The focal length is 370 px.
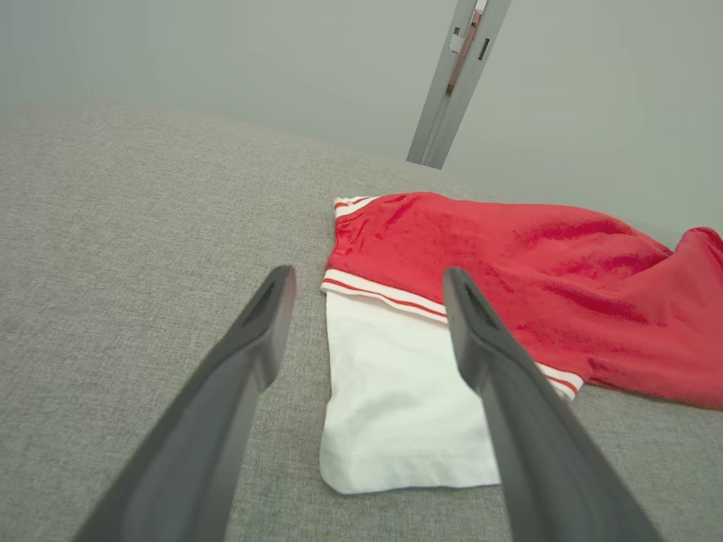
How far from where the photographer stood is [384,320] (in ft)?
0.72

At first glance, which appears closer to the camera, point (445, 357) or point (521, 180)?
point (445, 357)

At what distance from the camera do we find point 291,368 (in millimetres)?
188

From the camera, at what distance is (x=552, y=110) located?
0.69m

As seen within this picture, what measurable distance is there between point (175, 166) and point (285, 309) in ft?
0.86

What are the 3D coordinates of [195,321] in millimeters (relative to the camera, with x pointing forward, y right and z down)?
(194, -88, 26)

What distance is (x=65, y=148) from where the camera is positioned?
28.7cm

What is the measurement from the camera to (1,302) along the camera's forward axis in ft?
0.57

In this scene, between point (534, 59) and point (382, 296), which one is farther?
point (534, 59)

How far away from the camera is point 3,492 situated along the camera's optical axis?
0.420ft

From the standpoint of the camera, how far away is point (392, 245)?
0.26 meters

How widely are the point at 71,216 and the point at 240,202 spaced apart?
0.355ft

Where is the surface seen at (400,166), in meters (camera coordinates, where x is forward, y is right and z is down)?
(0.422, 0.045, -0.121)

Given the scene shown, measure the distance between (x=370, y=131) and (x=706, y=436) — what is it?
665mm

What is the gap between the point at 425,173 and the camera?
16.77 inches

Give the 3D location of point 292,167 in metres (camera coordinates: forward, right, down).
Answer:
(0.342, -0.065, -0.098)

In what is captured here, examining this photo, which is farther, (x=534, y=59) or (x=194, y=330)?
(x=534, y=59)

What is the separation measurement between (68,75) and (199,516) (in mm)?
896

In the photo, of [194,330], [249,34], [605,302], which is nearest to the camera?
[194,330]

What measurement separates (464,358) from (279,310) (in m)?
0.04

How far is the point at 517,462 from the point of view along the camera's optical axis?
0.06 metres

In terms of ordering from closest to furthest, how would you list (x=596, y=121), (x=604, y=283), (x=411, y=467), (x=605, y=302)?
(x=411, y=467), (x=605, y=302), (x=604, y=283), (x=596, y=121)

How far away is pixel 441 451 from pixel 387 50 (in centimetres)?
66.8
